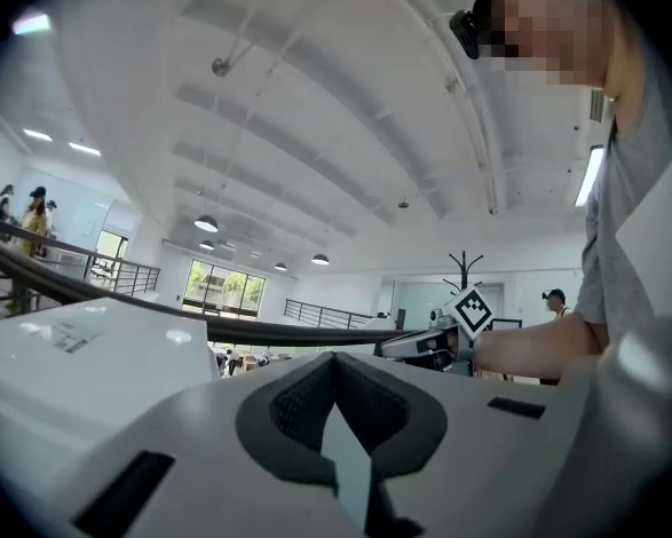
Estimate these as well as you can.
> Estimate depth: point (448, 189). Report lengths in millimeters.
Approximately 2919mm
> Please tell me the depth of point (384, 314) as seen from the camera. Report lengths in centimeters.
Approximately 545.4cm
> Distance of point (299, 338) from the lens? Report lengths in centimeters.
Approximately 62.6cm
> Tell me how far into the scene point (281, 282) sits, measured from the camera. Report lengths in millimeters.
Approximately 6682mm
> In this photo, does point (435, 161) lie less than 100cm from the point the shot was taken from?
No
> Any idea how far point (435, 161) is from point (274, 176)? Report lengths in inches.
Approximately 130.6in
